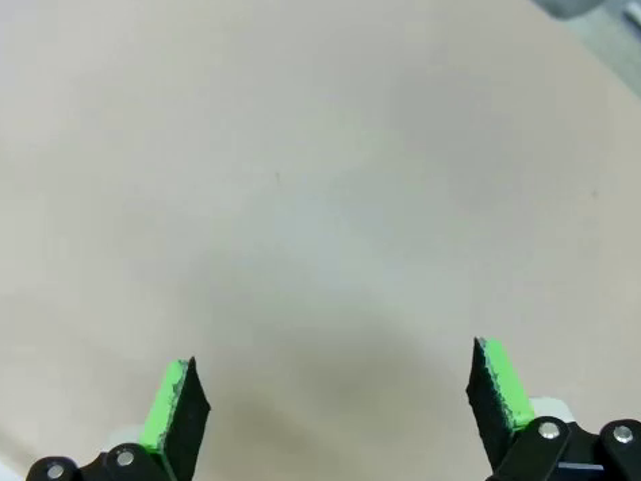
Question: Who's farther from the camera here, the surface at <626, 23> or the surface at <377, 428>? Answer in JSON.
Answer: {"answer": "surface at <626, 23>"}

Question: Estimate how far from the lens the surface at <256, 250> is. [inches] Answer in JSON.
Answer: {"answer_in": 10.0}

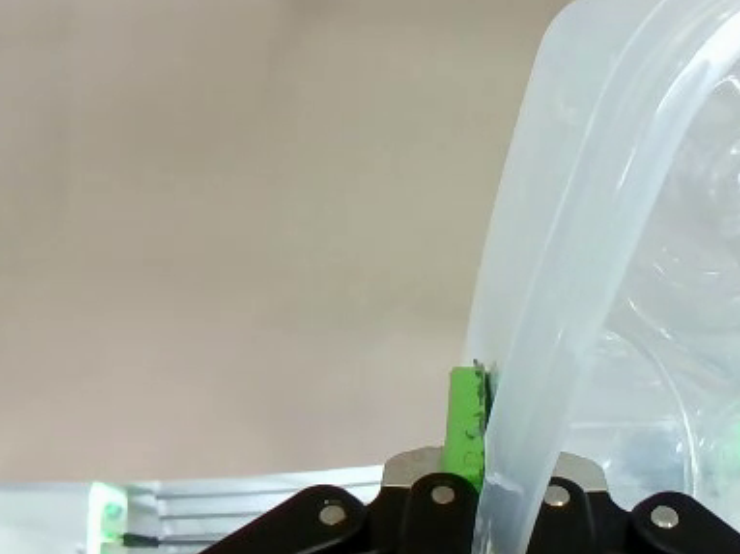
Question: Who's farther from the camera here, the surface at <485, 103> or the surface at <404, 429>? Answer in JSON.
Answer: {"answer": "surface at <404, 429>"}

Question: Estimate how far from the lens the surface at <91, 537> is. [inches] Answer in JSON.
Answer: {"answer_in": 22.1}

